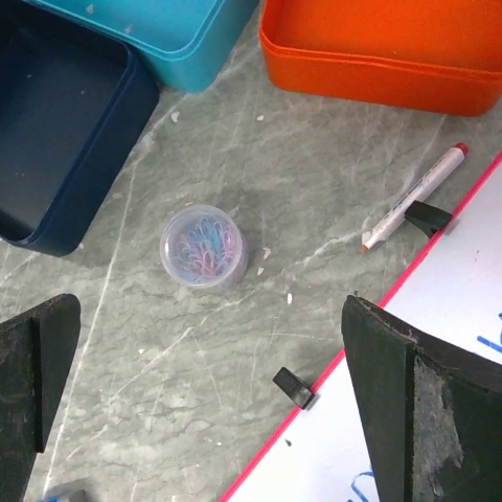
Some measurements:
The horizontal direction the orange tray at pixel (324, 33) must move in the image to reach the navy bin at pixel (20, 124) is left.
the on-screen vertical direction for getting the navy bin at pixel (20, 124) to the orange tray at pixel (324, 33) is up
